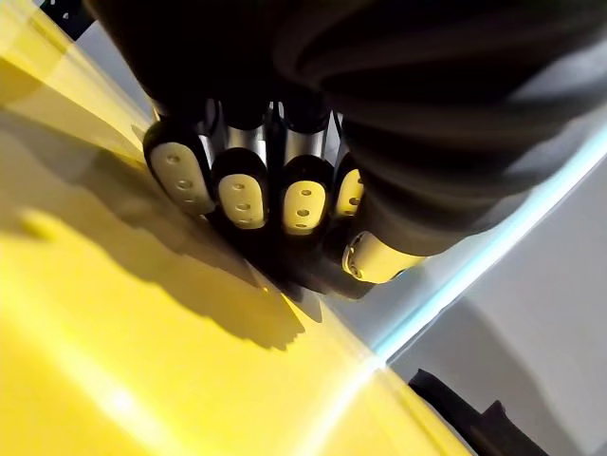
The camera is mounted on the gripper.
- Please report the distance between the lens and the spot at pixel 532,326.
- about 77.5 cm
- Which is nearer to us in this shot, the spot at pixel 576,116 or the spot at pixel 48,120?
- the spot at pixel 576,116
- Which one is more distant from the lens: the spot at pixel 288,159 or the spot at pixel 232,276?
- the spot at pixel 232,276
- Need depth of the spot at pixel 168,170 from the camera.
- about 9.2 cm
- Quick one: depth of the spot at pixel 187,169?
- about 9.2 cm
